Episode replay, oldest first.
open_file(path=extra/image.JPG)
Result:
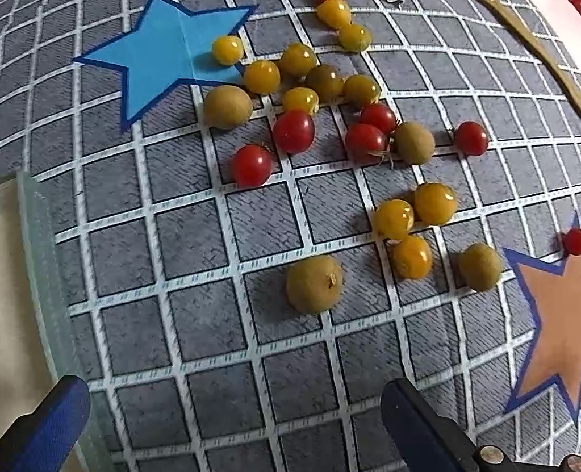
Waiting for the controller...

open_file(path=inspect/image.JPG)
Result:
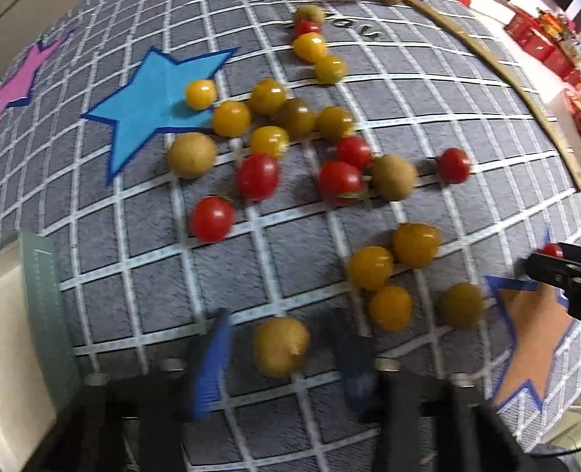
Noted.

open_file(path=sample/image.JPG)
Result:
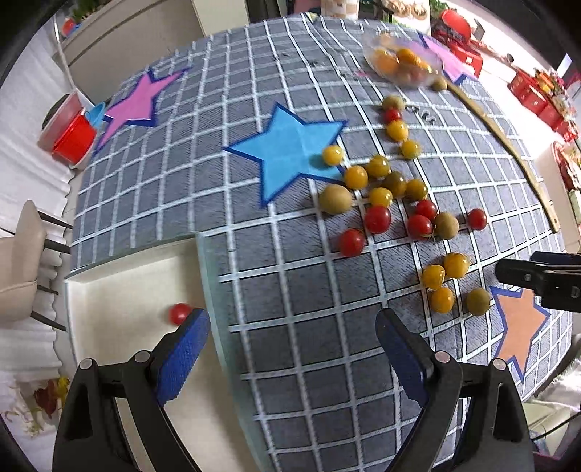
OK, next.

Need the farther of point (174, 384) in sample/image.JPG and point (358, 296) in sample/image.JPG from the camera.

point (358, 296) in sample/image.JPG

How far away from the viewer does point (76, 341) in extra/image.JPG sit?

approx. 15 centimetres

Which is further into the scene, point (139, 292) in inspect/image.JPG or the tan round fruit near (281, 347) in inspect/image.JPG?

point (139, 292) in inspect/image.JPG

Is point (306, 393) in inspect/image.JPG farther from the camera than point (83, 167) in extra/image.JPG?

no

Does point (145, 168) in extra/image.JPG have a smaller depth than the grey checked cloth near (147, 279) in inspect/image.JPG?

no

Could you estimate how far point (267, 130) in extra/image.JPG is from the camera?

approx. 19 centimetres

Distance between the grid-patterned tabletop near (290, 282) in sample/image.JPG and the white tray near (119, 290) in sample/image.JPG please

approx. 18 centimetres

